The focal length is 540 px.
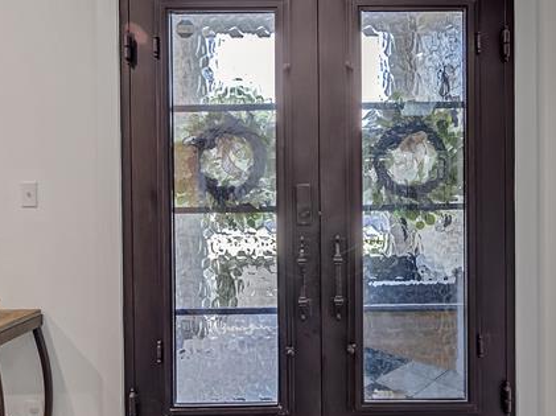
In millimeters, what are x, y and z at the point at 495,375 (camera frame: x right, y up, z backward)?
(930, -713, -2241)

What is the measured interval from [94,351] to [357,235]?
3.98 feet

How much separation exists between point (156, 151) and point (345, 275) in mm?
948

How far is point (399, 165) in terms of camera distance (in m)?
2.25

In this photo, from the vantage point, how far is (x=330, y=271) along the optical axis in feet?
7.51

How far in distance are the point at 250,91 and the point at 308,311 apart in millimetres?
955

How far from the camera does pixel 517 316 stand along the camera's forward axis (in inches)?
87.7

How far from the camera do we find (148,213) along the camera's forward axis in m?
2.34

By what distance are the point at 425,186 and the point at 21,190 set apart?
5.58 ft

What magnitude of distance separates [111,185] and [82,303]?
0.51 metres

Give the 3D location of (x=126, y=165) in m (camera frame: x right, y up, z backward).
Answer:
(-0.63, 0.18, -2.34)

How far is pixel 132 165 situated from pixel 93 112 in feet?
0.92

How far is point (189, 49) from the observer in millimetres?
2319

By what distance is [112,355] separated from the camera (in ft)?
7.79

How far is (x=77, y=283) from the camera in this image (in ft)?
7.82

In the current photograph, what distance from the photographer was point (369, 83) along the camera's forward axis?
2244mm

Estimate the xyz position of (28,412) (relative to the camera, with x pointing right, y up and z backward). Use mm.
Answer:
(-1034, -856, -2408)

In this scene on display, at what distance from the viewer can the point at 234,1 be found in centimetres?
226
